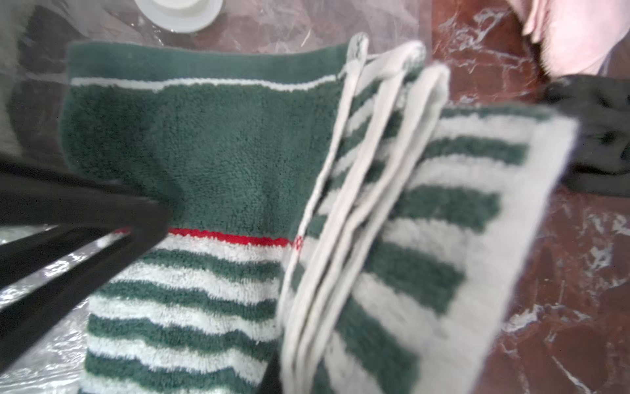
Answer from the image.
Q1. Holding the gripper in place, does the strip seen at 162,315 have to shift left to align with it horizontally?
A1. no

Q2. Tell me whether the pink towel seen at 567,23 needs to go down or up in the image to reach the strip seen at 162,315.
A2. down

Q3. Tell me whether the pink towel seen at 567,23 has to head closer to the camera or farther from the camera to reach the strip seen at 162,315.
A3. closer

Q4. Seen in the photo, is the strip seen at 162,315 positioned left or right of the pink towel seen at 567,23?
A4. left

